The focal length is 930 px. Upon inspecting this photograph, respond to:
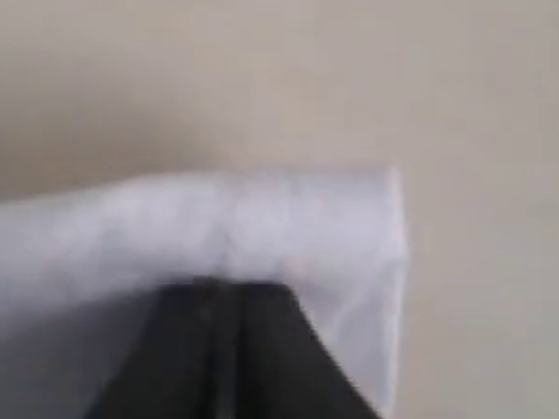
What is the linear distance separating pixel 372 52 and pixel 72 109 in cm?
5.5

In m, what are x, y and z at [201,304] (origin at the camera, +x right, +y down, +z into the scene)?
(-0.009, 0.011, 0.111)

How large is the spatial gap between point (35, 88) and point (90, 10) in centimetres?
1.8

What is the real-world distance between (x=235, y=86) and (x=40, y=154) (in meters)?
0.04

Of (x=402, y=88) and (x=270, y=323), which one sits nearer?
(x=270, y=323)

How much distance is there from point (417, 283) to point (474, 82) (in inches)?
1.43

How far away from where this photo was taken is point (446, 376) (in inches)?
6.05

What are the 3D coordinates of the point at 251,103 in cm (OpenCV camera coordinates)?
(-0.5, -1.9, 16.5)

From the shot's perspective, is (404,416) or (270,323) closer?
(270,323)

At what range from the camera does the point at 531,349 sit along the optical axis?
154mm

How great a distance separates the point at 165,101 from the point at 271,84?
0.063 feet

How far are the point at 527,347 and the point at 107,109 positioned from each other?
0.08 metres

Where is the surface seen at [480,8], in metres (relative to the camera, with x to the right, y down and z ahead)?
(0.036, -0.036, 0.166)

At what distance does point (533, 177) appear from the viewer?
160 millimetres

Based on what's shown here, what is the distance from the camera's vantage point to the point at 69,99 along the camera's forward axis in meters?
0.17

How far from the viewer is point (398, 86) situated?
0.538ft

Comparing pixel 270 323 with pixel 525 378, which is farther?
pixel 525 378

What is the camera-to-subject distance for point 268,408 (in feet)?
0.29

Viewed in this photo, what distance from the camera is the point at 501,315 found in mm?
155

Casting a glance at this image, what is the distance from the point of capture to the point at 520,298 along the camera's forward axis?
0.16m

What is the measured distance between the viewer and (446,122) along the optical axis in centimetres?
16.2
